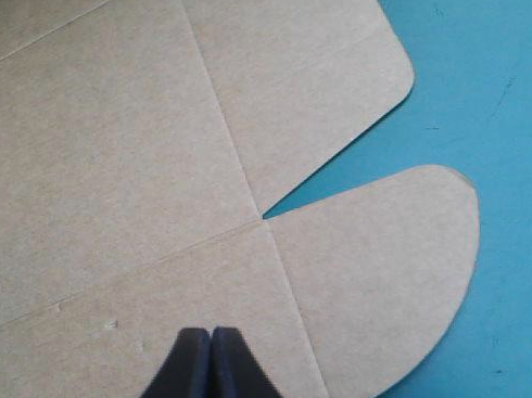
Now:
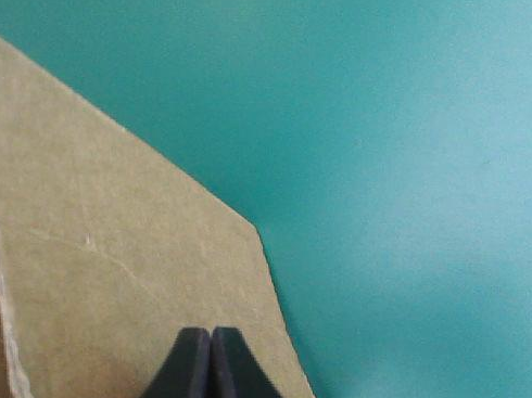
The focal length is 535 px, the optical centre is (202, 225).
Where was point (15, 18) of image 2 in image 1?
out of view
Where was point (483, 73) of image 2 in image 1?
out of view
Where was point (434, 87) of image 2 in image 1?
out of view
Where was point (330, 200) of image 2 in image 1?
out of view
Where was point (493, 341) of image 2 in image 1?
out of view
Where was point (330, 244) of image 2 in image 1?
out of view
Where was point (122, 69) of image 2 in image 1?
out of view
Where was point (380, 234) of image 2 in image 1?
out of view
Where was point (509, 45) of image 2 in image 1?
out of view
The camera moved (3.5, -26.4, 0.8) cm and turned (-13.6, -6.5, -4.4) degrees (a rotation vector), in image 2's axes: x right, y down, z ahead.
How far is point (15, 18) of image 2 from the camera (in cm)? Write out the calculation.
In image 1: out of view, so can't triangulate
Estimated depth ≈ 36.0 cm
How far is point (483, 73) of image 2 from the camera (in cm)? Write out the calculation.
In image 1: out of view, so can't triangulate
Estimated depth ≈ 23.6 cm
